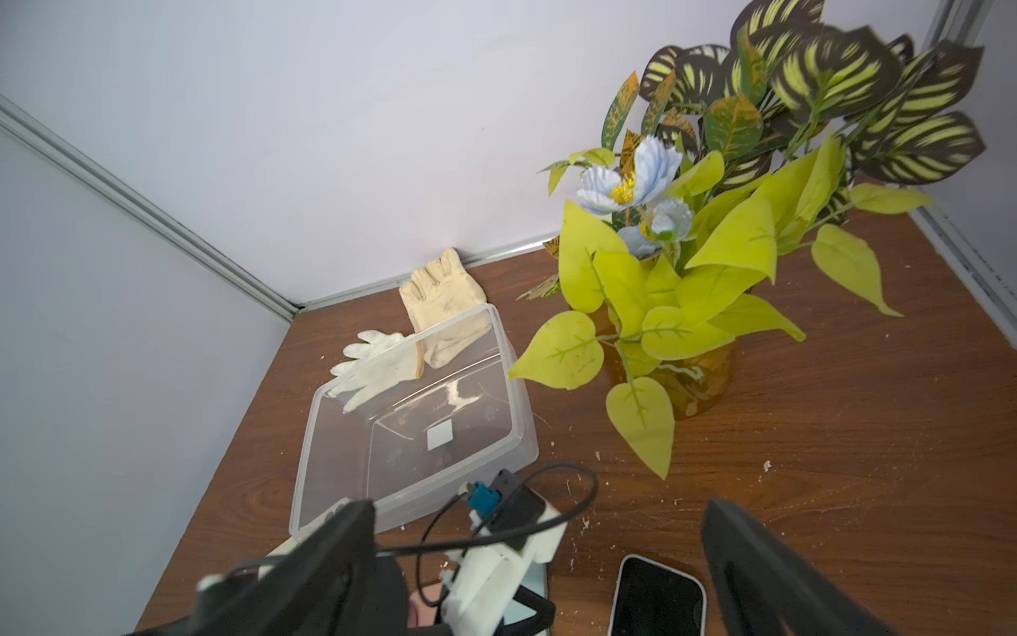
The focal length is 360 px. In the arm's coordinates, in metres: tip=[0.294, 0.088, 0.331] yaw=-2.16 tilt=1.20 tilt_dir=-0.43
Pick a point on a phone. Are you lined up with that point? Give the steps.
Phone: at (656, 601)
Going straight down, the gripper lands at: (651, 609)
Gap right in the image ≈ 0.005 m
Gap up in the image ≈ 0.005 m
Image right, in the arm's axes = (cos(yaw), sin(yaw)) = (cos(-2.16), sin(-2.16)) = (-0.556, -0.831)
Image up, in the arm's axes = (-sin(yaw), cos(yaw)) = (0.831, -0.556)
Move = gap right × image right + gap up × image up = 0.005 × (-0.556, -0.831) + 0.005 × (0.831, -0.556) = (0.001, -0.007) m
Target = tip + move = (0.294, 0.088) + (0.001, -0.007) = (0.295, 0.081) m
Length of the move = √(0.001² + (-0.007)²) = 0.007 m
Lined up (within 0.02 m)? 0.007 < 0.02, so yes
